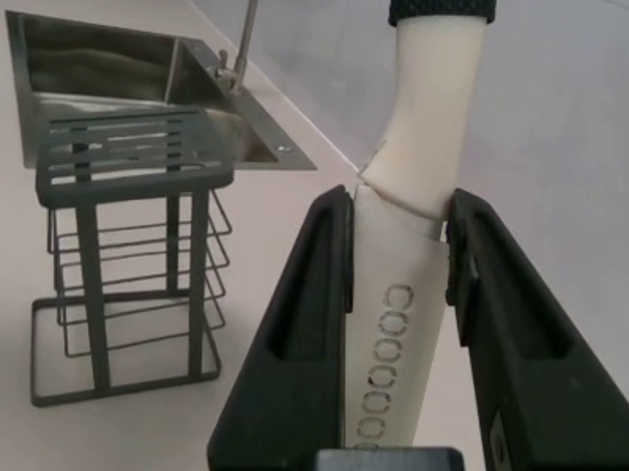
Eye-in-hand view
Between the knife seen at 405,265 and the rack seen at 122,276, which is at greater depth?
The rack.
